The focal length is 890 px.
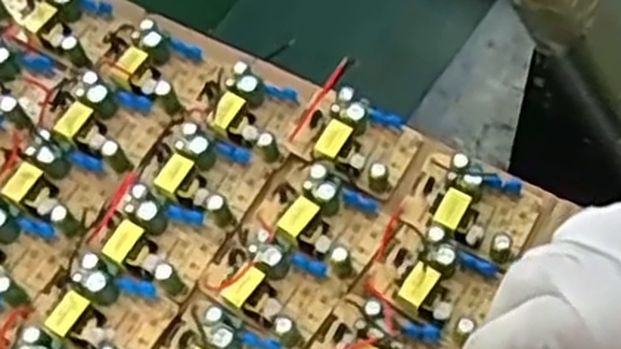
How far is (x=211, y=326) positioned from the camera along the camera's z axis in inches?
13.08

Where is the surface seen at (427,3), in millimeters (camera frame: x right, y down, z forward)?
(93, -136, 703)

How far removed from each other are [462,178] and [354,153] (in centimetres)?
4.8

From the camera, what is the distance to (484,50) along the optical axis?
2.034 ft

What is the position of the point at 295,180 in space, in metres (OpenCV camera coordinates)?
(-0.006, 0.003, 0.374)

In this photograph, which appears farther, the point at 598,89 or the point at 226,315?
the point at 598,89

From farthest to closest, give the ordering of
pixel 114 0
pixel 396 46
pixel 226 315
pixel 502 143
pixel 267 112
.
pixel 396 46 → pixel 502 143 → pixel 114 0 → pixel 267 112 → pixel 226 315

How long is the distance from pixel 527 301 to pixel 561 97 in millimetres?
207

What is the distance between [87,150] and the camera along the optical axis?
0.385 metres

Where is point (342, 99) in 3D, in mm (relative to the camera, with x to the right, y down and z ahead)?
(14, -32, 376)

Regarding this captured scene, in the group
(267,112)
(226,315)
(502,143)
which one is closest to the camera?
(226,315)

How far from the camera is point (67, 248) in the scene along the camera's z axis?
0.370 metres

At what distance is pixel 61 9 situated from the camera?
1.382 feet

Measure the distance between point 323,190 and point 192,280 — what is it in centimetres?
6.4

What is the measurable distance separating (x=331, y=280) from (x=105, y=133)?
0.405 feet

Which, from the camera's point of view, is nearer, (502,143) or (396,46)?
(502,143)

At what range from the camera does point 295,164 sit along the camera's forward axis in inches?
14.89

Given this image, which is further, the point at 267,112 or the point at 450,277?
the point at 267,112

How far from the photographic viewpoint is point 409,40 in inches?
28.76

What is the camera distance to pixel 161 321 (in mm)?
350

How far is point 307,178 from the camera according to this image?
0.369 meters

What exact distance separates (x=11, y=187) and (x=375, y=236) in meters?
0.150

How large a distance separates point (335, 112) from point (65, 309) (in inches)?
5.24
